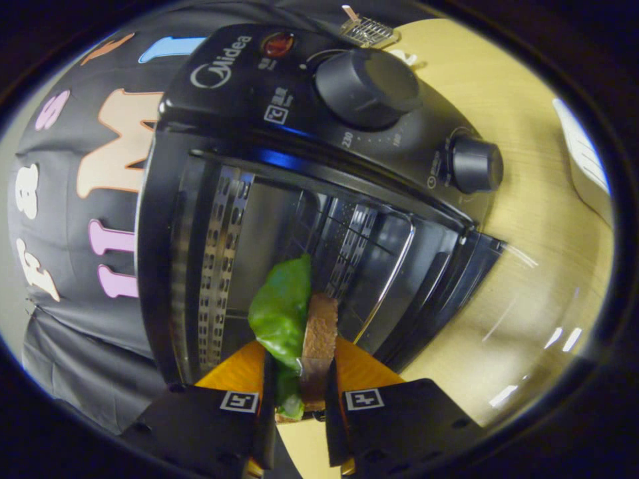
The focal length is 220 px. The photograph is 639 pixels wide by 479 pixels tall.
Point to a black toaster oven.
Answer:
(242, 99)

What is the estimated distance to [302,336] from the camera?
3.86 inches

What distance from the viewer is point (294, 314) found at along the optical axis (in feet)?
0.335

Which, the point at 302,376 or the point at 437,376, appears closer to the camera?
the point at 302,376

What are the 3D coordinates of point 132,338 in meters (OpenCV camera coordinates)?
(-0.709, 0.436, 0.514)

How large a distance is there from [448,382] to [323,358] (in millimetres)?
121

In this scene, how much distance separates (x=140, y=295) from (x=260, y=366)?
0.223 feet

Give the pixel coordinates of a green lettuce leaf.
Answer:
(281,306)

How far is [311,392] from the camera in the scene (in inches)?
3.31

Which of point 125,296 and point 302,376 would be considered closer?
point 302,376

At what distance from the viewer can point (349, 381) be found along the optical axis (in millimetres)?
75

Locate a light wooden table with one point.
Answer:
(535, 267)

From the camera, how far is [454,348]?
0.121m

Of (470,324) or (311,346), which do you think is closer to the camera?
(311,346)

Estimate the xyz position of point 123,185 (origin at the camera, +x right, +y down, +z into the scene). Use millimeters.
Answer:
(-492, -168, 369)

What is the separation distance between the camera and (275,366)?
9.4 centimetres

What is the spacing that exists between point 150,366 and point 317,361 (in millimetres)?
967

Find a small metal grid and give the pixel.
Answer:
(365,28)

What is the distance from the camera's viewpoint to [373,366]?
8.7 cm

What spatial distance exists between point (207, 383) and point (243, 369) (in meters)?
0.022

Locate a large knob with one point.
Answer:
(365, 86)

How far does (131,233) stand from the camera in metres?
0.431

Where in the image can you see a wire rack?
(362, 246)
